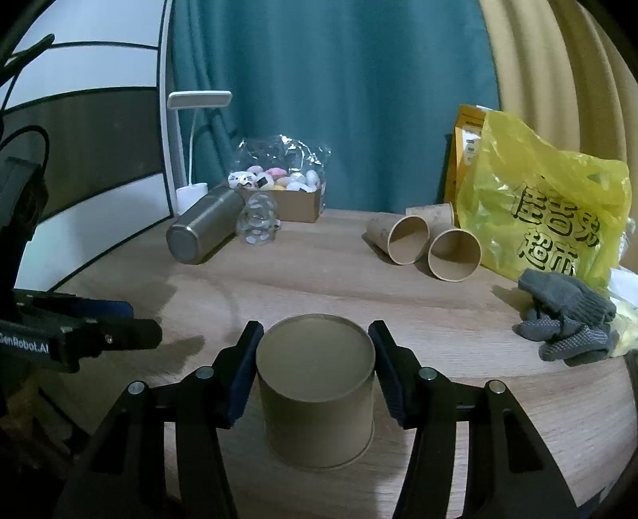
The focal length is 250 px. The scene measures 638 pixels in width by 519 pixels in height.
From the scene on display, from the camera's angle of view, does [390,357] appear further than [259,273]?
No

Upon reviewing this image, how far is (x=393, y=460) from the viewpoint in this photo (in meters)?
0.11

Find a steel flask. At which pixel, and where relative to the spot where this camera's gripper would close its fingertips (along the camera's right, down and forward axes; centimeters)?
(203,228), offset (-16.5, -8.5, 20.4)

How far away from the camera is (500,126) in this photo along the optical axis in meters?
0.25

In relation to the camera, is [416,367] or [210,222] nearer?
[416,367]

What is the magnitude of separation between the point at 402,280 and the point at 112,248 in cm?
57.9

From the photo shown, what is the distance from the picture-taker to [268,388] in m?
0.09

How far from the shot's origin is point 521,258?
0.26 m

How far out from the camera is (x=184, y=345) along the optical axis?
203mm

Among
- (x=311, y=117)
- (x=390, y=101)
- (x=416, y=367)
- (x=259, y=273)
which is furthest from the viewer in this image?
(x=311, y=117)

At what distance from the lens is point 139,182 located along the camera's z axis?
18.11 inches

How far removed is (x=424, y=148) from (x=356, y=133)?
0.16 m

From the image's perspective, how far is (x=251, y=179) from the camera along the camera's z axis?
0.49 meters

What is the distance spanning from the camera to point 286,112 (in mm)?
498

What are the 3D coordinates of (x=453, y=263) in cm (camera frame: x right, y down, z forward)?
(19.1, 0.2, 30.2)

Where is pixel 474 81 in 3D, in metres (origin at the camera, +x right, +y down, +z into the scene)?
(0.353, -0.399, 0.346)

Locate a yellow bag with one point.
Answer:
(546, 216)

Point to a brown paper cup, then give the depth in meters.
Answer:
(315, 403), 0.079 meters

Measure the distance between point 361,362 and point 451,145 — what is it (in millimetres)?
483

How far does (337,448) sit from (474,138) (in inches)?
20.43
